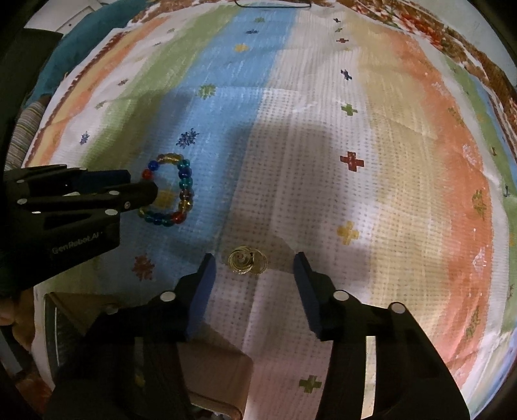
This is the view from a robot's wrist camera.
How wide is the small gold ornament where the fingers would close on it (inches)? Reply in plain English. -> Maybe 0.7 inches.
What's the physical length of the small gold ornament (inches)? Reply in plain English. -> It's 1.0 inches long.
What's the spatial distance between the brown box near [213, 365] and the small gold ornament near [247, 260] (inches)? Reply in plain English. -> About 3.1 inches apart.
